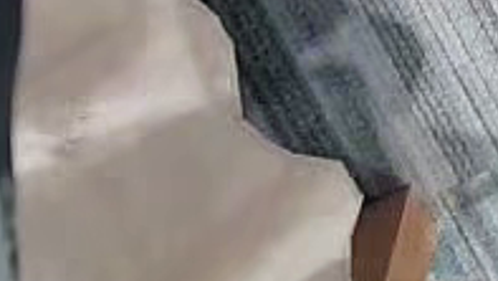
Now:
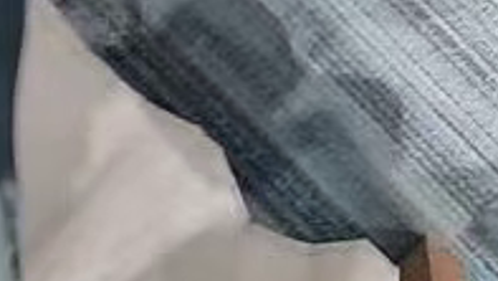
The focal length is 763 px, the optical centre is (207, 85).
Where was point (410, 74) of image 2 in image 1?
[442, 30]
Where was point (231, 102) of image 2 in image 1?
[264, 11]
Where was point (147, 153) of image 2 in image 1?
[160, 25]
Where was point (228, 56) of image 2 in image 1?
out of view
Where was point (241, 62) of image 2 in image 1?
out of view
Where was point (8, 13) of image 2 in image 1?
on the gripper
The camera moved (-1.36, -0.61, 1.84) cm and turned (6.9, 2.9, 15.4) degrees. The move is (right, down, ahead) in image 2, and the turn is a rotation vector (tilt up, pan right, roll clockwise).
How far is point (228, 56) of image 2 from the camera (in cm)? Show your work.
Same point in image 1: out of view, so can't triangulate
Depth ≈ 63.7 cm
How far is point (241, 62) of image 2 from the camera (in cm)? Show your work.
Same point in image 1: out of view, so can't triangulate
Depth ≈ 63.7 cm
